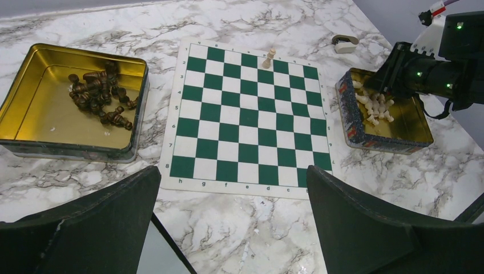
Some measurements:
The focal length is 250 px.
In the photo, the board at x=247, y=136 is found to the right of the gripper.
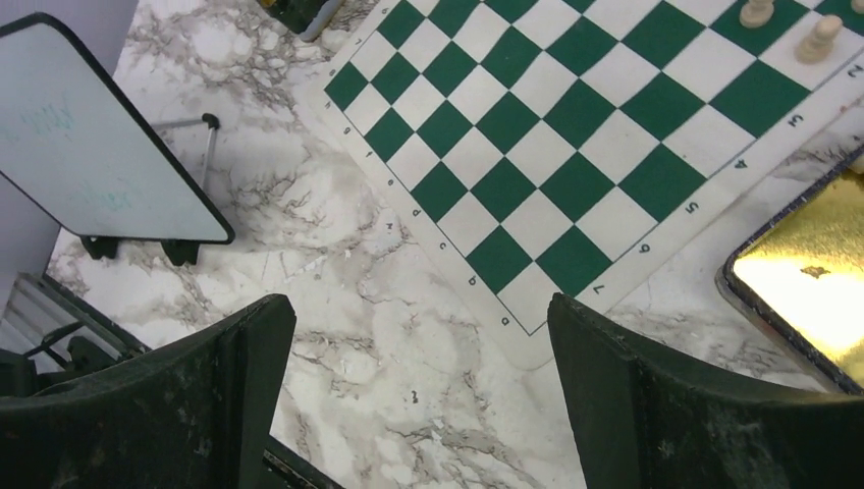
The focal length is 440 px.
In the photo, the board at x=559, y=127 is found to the right of the gripper.
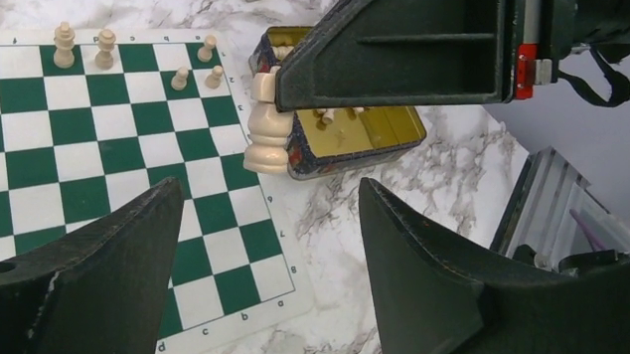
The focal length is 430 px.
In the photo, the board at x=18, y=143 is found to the left of the gripper.
